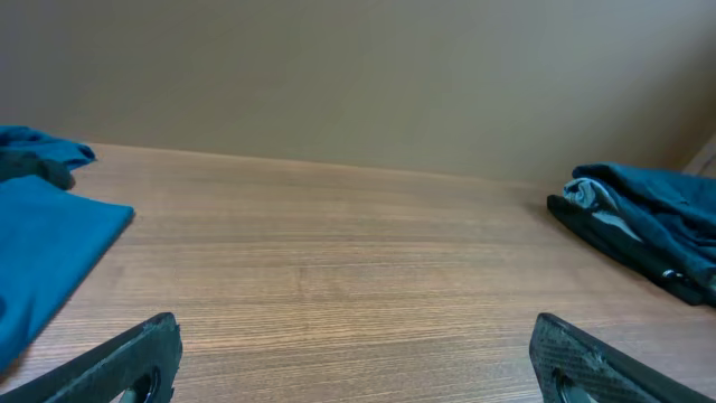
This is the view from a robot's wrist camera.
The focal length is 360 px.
**If we only count the gripper's forward direction, how far is the cloth at (60, 228) from the fingertips?
1. 23 centimetres
2. 16 centimetres**
1. 23 centimetres

**The cloth at (60, 228) - right of the hand or not?
1. Yes
2. No**
2. No

